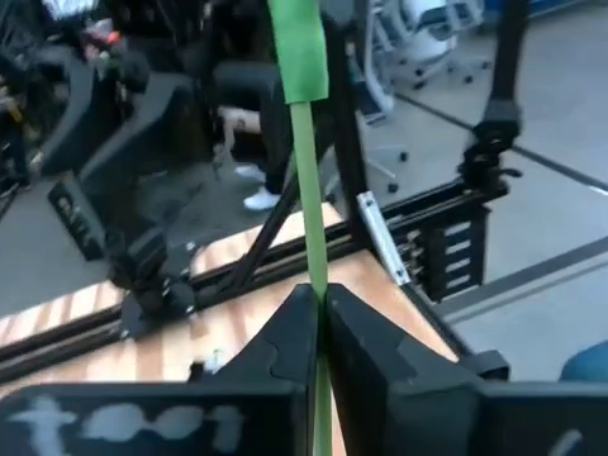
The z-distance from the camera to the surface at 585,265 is 168.9 cm.
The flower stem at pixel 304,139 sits 9.5 cm from the camera.
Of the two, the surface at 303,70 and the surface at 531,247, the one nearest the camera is the surface at 303,70.
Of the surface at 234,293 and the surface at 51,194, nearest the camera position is the surface at 234,293.
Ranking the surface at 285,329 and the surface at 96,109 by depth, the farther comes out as the surface at 96,109.
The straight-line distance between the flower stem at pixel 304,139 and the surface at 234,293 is 60.2 cm.
